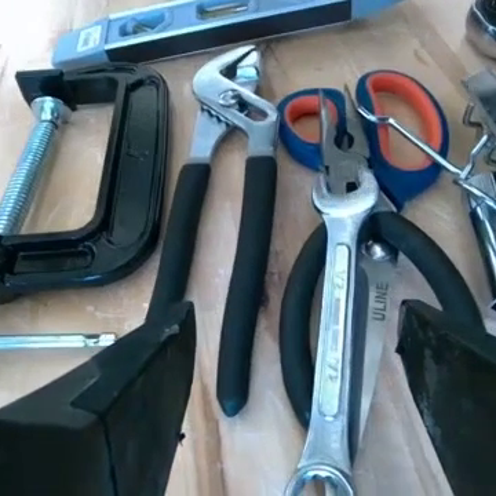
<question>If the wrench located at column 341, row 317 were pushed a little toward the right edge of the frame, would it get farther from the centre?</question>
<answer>Yes.</answer>
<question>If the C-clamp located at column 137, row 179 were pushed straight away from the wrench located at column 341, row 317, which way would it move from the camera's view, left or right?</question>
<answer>Left.</answer>
